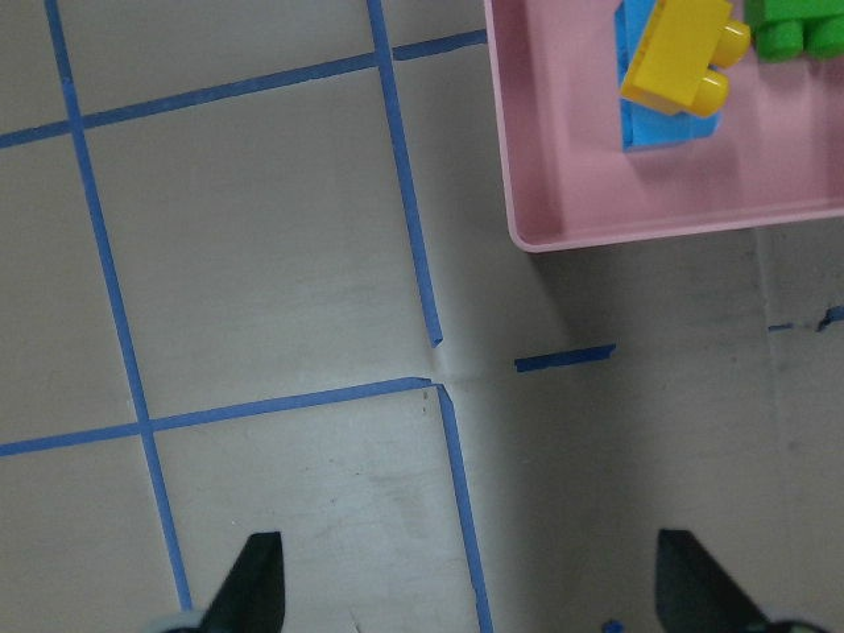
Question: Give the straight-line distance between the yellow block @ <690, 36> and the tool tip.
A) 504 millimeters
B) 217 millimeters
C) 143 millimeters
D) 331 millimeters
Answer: D)

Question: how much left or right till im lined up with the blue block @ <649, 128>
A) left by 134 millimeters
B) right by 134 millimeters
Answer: B)

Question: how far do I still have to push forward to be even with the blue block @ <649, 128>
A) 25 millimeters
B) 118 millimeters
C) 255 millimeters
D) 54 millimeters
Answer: C)

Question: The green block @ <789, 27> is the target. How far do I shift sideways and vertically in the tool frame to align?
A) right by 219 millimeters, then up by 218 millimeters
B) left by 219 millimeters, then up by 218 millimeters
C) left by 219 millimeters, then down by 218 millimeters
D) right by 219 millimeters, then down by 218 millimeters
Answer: A)

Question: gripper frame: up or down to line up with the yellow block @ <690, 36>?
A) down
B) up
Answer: B)

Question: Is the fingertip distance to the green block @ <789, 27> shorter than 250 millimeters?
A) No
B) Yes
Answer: A)

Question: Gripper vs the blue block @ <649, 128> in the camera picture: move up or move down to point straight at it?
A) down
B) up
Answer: B)

